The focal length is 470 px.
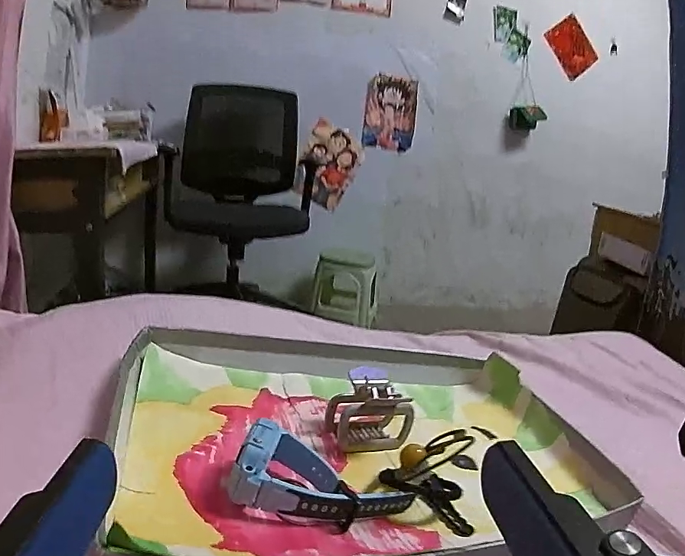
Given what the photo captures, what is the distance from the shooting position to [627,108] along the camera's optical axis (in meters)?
2.50

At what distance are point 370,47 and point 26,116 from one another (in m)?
1.52

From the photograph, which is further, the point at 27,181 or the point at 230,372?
the point at 27,181

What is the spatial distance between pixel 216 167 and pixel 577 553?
1874mm

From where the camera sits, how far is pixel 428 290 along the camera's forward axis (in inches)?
96.04

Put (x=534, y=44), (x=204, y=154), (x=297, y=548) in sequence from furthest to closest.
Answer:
(x=534, y=44), (x=204, y=154), (x=297, y=548)

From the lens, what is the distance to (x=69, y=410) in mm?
286

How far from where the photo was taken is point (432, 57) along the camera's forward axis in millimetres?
2121

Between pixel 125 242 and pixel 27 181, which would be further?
pixel 125 242

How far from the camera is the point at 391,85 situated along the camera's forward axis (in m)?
2.11

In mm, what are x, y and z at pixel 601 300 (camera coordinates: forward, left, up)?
(1407, -867, -61)

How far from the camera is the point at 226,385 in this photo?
36.9cm

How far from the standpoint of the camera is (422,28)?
206.8cm

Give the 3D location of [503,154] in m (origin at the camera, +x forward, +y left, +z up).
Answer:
(2.349, -0.862, 0.659)

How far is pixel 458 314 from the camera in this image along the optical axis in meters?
2.52

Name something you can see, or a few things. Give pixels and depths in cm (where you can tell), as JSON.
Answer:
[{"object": "yellow bead", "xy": [412, 456], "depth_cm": 28.7}, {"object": "green stool", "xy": [346, 287], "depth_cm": 201.4}, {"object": "office chair", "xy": [239, 172], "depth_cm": 182.9}, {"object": "blue watch", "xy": [281, 470]}, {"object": "dark chain", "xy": [441, 505]}, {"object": "desk", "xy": [78, 180], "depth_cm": 83.7}]

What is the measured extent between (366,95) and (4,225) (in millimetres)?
1720

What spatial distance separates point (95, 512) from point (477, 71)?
2.50 m
